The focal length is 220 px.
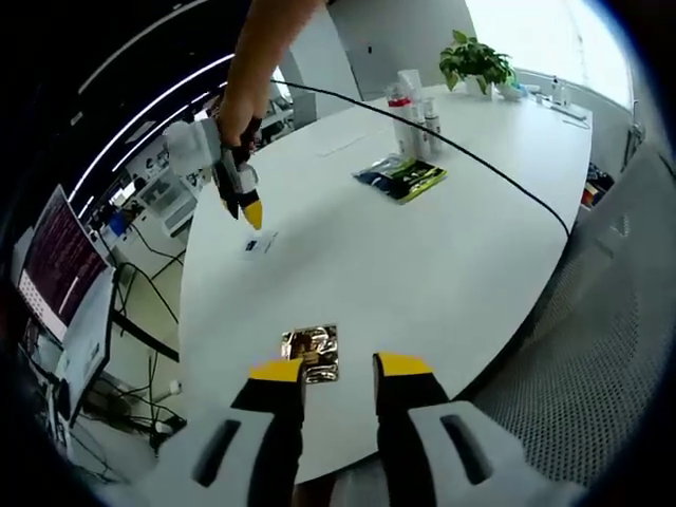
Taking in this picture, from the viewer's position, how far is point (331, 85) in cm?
230.2

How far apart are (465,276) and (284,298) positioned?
21.5 centimetres

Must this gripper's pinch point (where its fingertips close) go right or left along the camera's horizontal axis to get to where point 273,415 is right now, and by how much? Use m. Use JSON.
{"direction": "left", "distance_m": 0.020}

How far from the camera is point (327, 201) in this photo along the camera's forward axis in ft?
1.300

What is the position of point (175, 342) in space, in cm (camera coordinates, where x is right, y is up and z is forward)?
(-127.0, -68.1, 125.2)

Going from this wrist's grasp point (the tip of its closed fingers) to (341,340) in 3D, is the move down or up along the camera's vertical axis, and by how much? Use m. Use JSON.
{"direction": "down", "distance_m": 0.036}

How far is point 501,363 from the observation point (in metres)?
0.142

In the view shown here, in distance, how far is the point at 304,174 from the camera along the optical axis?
522 mm

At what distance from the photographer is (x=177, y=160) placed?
196 mm

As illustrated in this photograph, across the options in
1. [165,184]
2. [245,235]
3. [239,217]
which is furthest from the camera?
[165,184]

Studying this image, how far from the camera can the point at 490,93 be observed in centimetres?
64.5

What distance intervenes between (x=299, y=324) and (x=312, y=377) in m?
0.065

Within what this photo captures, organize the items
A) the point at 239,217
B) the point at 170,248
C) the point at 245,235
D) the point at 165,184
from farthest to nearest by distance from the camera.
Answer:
the point at 170,248 → the point at 165,184 → the point at 239,217 → the point at 245,235

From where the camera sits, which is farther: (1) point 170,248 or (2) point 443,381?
(1) point 170,248

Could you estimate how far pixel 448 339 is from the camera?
0.578ft

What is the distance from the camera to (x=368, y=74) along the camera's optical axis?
2666 millimetres

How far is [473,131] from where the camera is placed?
1.488 feet

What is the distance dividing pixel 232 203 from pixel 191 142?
13.6cm

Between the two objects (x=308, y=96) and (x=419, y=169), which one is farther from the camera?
(x=308, y=96)

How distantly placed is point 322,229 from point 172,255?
262.2 cm

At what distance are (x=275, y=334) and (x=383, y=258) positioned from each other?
15.8cm

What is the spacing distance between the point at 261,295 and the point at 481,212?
325 mm

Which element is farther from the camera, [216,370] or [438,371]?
[216,370]

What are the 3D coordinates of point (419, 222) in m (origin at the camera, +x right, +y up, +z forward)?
(0.106, 0.042, 0.288)

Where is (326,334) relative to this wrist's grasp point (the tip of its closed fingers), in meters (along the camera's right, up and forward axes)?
(-0.013, -0.033, 0.096)

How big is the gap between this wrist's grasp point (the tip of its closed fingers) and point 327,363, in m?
0.092

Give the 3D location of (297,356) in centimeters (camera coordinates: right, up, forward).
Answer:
(-4.6, -10.7, 21.1)
